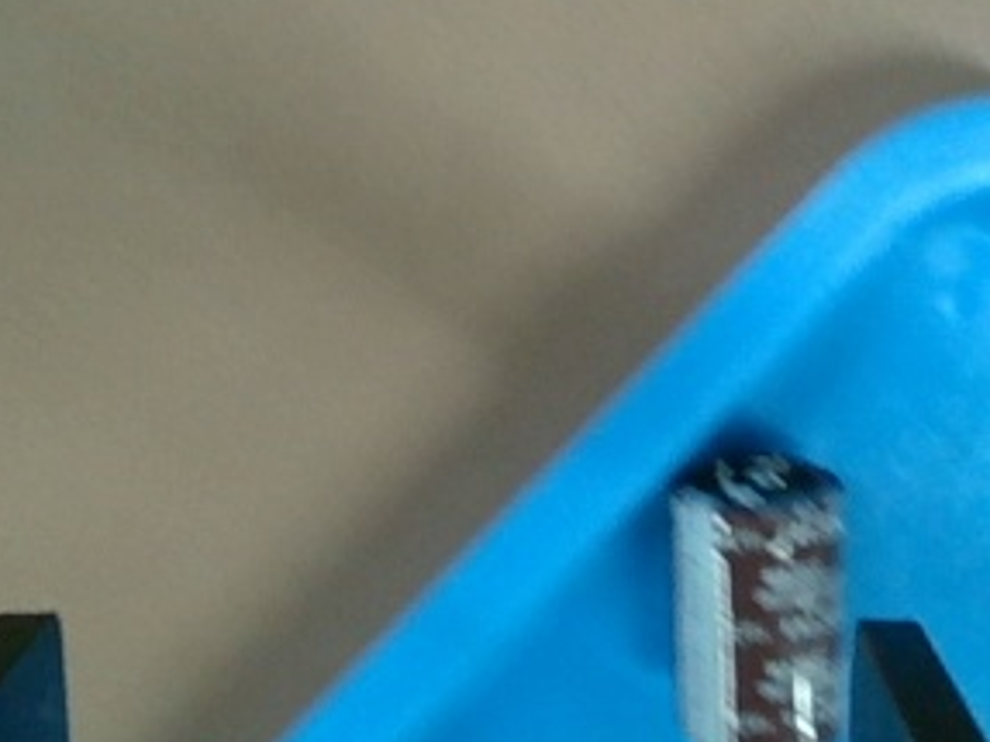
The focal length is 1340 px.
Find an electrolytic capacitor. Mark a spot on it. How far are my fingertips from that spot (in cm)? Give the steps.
Where the fingertips would meet: pixel (458, 692), depth ≈ 16.4 cm
Electrolytic capacitor: pixel (757, 519), depth ≈ 22.0 cm
Forward = object depth - fingertip depth = 22.0 - 16.4 = 5.6 cm
Right of the fingertips ≈ 4.6 cm
Down from the fingertips ≈ -0.8 cm
Total distance = sqrt(forward^2 + right^2 + down^2) = sqrt(5.6^2 + 4.6^2 + (-0.8)^2) = 7.3 cm
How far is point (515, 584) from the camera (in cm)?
22.2
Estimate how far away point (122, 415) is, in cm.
25.6
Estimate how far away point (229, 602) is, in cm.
25.9
